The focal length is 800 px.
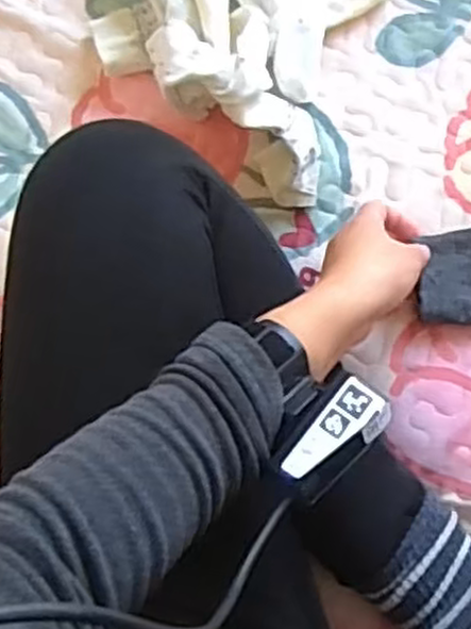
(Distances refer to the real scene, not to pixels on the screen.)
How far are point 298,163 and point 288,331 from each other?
16.9cm

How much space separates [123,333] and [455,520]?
24.8 centimetres

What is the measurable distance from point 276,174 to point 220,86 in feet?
0.29

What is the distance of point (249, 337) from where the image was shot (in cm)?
43.6

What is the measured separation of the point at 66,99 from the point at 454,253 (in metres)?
0.34

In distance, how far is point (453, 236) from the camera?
1.887ft

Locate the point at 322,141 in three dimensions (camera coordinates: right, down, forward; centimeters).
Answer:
(6.8, -13.6, 61.0)

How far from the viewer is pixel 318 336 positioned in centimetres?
45.3

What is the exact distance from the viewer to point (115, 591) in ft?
1.20

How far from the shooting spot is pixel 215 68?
54.4cm

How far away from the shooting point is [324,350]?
0.46 metres

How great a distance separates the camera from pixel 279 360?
43.1 cm

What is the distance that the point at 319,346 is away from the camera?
0.45 meters

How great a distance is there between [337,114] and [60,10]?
0.25 meters

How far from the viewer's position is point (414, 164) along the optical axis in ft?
1.96

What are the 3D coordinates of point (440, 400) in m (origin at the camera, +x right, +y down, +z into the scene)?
(0.146, 0.059, 0.567)

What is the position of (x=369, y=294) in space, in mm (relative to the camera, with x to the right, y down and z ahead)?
(80, -13, 472)
